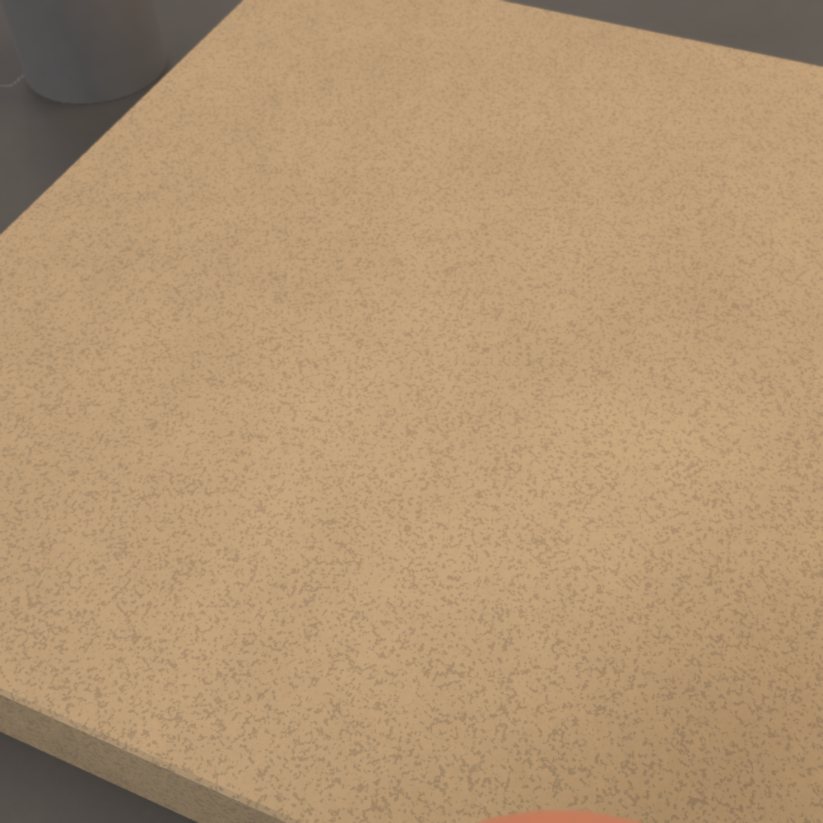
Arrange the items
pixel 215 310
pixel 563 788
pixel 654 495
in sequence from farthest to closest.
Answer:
pixel 215 310
pixel 654 495
pixel 563 788

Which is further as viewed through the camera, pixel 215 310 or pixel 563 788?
pixel 215 310

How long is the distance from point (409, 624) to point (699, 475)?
65 mm

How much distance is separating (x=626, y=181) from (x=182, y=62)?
13.3 cm

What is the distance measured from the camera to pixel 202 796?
0.536ft

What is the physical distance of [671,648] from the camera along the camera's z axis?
17.2 centimetres

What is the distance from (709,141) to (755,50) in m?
0.10

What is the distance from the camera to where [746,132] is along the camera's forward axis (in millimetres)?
268

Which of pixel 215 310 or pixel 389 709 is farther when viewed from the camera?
pixel 215 310

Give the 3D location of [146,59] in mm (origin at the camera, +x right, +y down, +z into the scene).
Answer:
(-86, -114, 324)

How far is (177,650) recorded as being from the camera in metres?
0.17

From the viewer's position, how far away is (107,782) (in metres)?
0.18

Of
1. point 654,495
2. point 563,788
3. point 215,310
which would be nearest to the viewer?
point 563,788

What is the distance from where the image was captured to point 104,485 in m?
0.19

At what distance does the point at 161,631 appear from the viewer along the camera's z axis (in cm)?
17.4

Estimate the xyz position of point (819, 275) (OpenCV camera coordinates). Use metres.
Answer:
(0.094, -0.032, 0.232)

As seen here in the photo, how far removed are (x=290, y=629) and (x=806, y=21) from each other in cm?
29.9

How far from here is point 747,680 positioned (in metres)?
0.17

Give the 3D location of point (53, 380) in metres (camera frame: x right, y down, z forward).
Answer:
(-0.076, -0.007, 0.212)

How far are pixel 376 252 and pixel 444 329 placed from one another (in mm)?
30

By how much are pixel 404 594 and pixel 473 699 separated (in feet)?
0.07

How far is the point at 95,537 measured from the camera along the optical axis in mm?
187

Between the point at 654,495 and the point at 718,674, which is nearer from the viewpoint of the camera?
the point at 718,674
